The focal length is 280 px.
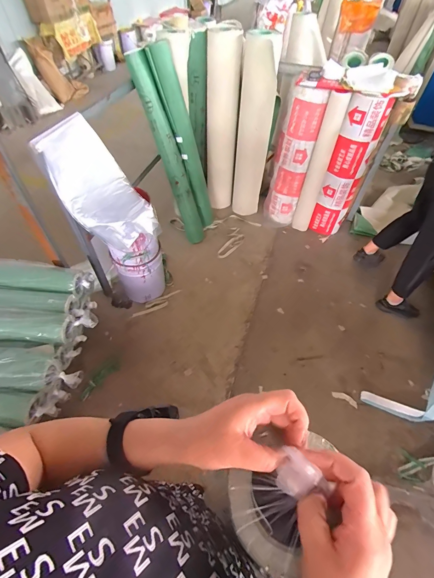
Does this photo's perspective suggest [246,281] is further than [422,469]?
Yes

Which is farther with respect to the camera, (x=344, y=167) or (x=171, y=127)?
(x=344, y=167)

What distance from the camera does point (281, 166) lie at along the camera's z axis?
6.774 feet

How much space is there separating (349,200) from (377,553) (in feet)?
7.512

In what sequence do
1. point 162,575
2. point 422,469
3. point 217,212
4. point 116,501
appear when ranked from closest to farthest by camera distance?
1. point 162,575
2. point 116,501
3. point 422,469
4. point 217,212

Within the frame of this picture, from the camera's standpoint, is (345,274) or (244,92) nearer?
(244,92)

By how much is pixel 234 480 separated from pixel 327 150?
82.51 inches

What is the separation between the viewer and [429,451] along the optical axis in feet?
4.578

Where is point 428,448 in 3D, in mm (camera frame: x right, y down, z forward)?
(1035, 781, 1386)

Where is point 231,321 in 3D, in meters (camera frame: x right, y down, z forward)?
(0.091, 0.207, 1.778)

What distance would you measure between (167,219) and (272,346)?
1248mm

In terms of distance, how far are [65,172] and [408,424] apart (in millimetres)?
2039

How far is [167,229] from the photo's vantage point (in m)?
2.142

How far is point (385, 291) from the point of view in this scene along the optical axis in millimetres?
1985

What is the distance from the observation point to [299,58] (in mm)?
2198

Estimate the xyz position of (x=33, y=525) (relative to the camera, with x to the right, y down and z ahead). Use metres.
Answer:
(-0.133, 0.172, 0.205)

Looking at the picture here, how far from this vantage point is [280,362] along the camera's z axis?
1682mm

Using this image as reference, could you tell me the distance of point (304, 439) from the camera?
0.882ft

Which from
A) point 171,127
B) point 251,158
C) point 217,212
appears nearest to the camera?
point 171,127

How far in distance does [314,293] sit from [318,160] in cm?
92.6

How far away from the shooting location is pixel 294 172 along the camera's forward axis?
207.6 cm

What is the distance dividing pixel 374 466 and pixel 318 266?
4.067ft

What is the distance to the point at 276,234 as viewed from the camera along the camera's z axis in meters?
2.199
